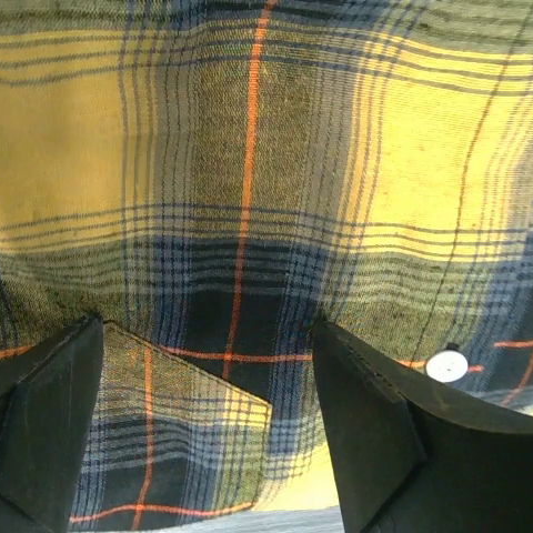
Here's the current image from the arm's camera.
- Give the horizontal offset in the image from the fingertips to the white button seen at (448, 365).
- It's 8.4 cm to the right.
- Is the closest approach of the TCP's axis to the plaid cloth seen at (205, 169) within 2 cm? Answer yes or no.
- No
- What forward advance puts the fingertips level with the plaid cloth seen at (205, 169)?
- About 2.3 cm, forward only.
